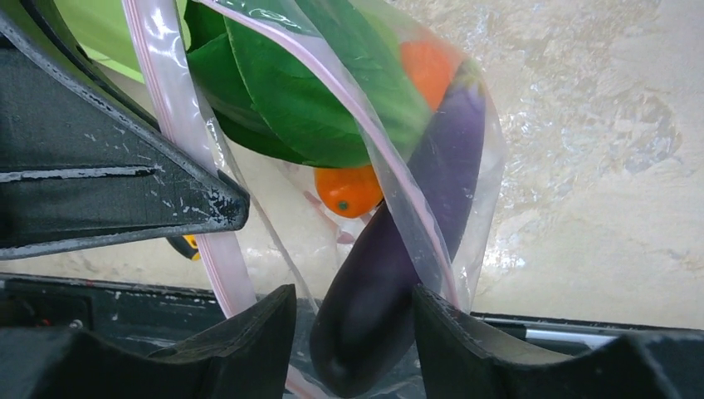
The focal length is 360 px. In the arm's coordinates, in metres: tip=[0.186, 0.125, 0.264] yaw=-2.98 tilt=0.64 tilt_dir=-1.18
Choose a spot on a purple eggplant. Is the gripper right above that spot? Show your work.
Purple eggplant: pixel (363, 338)
Where the gripper would land: (352, 292)
Offset right in the image ≈ 0.006 m
Offset up in the image ≈ -0.014 m
Image right, in the arm's axes = (cos(yaw), sin(yaw)) = (cos(-2.98), sin(-2.98)) = (-0.987, -0.161)
Image up, in the arm's axes = (-sin(yaw), cos(yaw)) = (0.161, -0.987)
Move = offset right · image right + offset up · image up = 0.006 · (-0.987, -0.161) + (-0.014) · (0.161, -0.987) = (-0.008, 0.013) m
Target = tip + move = (0.186, 0.125) + (-0.008, 0.013) = (0.178, 0.138) m
Distance to move = √((-0.008)² + 0.013²) = 0.015 m
Lined up (within 0.02 m)? 0.015 < 0.02, so yes
